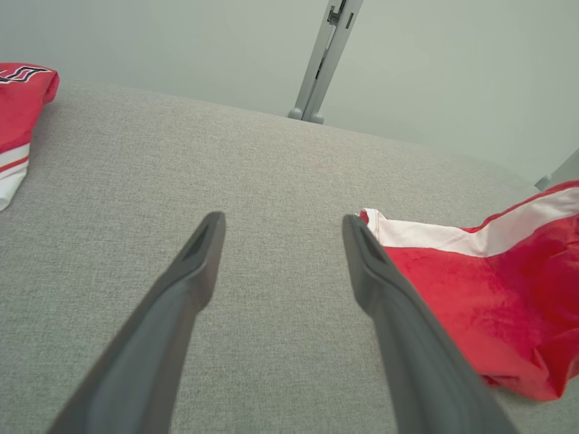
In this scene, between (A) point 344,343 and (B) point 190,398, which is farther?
(A) point 344,343

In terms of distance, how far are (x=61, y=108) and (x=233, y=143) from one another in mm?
203

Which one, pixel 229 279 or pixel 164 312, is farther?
pixel 229 279

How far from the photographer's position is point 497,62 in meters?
0.809

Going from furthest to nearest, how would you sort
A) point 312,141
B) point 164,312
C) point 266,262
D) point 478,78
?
point 478,78 → point 312,141 → point 266,262 → point 164,312

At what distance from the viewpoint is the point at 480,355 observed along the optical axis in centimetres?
27.0

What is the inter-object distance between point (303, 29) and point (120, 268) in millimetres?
703

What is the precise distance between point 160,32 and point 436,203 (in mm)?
686

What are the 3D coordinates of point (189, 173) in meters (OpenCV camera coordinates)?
(-0.104, -0.046, 0.301)

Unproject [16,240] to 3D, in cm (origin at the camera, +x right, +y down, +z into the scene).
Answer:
(-20.3, 1.8, 20.3)

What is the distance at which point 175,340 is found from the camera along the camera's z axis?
66 millimetres

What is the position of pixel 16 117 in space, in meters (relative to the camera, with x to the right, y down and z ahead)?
(-0.237, -0.086, 0.232)

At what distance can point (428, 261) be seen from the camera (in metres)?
0.326

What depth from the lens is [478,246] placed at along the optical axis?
0.347 meters

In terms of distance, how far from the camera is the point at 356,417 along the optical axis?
0.211m

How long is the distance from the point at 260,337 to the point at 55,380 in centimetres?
13.0

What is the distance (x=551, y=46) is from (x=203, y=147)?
1015 mm

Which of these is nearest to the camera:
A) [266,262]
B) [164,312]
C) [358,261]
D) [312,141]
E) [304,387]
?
[164,312]

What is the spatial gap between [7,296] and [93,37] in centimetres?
69.6

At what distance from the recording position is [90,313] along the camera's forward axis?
0.190 meters

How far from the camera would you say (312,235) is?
295 millimetres

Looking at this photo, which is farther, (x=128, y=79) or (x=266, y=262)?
(x=128, y=79)

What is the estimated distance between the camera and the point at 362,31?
71.8cm
